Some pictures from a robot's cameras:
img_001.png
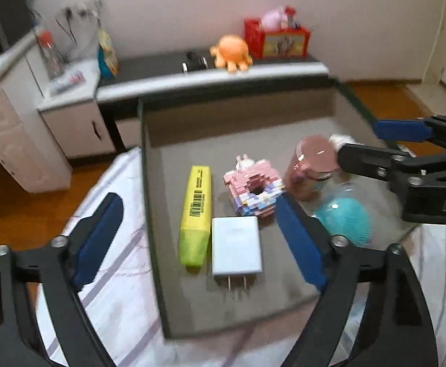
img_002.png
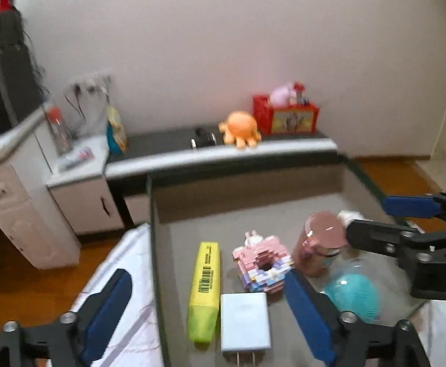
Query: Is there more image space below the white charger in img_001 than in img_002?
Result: Yes
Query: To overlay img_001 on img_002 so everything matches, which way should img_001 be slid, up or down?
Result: Down
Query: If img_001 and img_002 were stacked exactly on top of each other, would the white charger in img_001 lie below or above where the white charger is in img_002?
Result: Above
